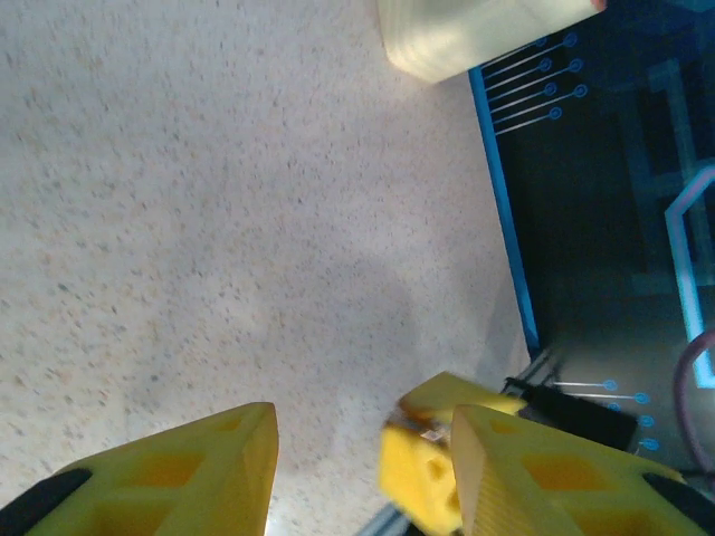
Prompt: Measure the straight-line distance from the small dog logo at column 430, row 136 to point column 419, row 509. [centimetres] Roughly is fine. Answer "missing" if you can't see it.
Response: missing

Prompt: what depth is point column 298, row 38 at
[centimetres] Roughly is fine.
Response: 40

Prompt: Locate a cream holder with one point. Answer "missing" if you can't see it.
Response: column 480, row 34

